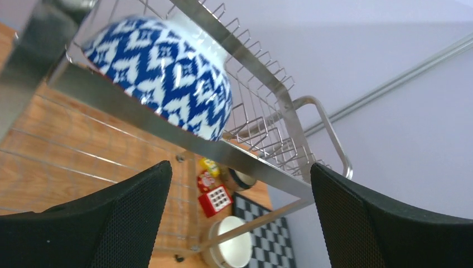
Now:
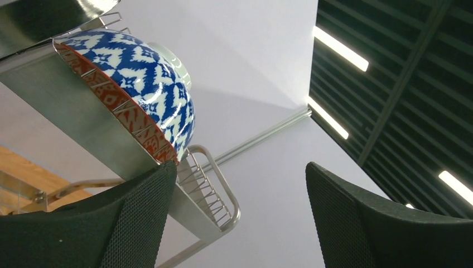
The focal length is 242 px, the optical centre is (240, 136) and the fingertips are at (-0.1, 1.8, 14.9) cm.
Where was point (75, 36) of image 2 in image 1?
[99, 44]
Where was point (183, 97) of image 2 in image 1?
[208, 90]
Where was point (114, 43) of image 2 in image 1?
[129, 50]
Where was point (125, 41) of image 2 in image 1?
[139, 43]
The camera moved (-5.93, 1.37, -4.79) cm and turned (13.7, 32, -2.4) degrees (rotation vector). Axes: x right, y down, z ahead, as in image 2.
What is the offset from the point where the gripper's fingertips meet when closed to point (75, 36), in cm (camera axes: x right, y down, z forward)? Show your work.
Match in image 1: (99, 44)
Lens distortion: small
With the camera's turn undone = (99, 44) rotated by (-13.7, -32, 2.4) degrees = (-171, 50)
Disparity in x = -171 − 75 = -246 px
Pixels from centre = -171 − 240 = -411 px
Depth = (focal length × move right − pixels from centre × move ahead) / disparity = (242 × (-5.93) − (-411) × (-4.79)) / (-246) = (-1435.06 − 1968.69) / (-246) = -3403.75 / (-246) = 13.8 cm
Right of the camera ≈ -9.5 cm
Down from the camera ≈ -5.9 cm
Offset = (right, down, depth) − fingertips = (-9.5, -5.9, 13.8) − (-0.1, 1.8, 14.9) = (-9.4, -7.7, -1.1) cm
Between the fingers? no
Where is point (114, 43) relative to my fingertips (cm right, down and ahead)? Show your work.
Match in image 1: (129, 50)
Lens distortion: small
With the camera's turn undone = (129, 50) rotated by (-13.7, -32, 2.4) degrees = (-97, 71)
Disparity in x = -97 − 114 = -211 px
Pixels from centre = -97 − 240 = -337 px
Depth = (focal length × move right − pixels from centre × move ahead) / disparity = (242 × (-5.93) − (-337) × (-4.79)) / (-211) = (-1435.06 − 1614.23) / (-211) = -3049.29 / (-211) = 14.5 cm
Right of the camera ≈ -7.7 cm
Down from the camera ≈ -5.7 cm
Offset = (right, down, depth) − fingertips = (-7.7, -5.7, 14.5) − (-0.1, 1.8, 14.9) = (-7.6, -7.5, -0.4) cm
Between the fingers? no
